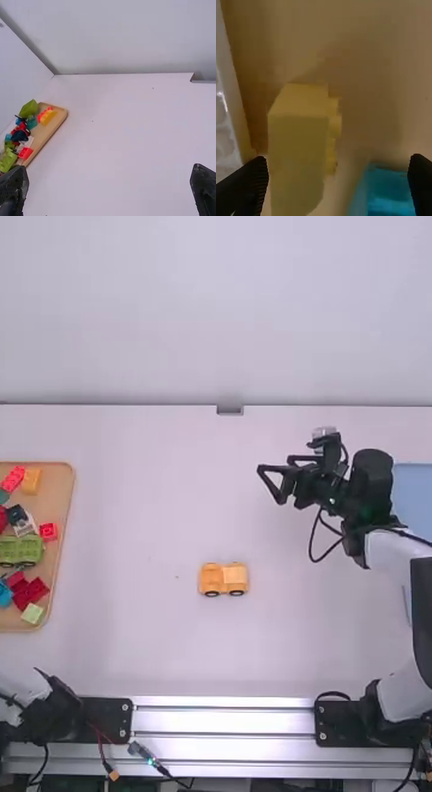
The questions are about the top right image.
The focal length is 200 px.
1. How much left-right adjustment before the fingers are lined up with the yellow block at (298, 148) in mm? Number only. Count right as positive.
-14
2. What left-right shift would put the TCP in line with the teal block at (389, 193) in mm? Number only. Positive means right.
25
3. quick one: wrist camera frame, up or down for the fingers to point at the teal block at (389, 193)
down
